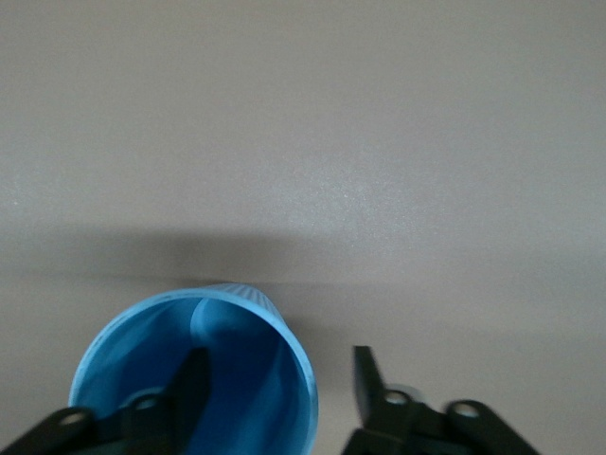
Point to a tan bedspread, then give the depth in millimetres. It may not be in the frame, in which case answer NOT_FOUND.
NOT_FOUND
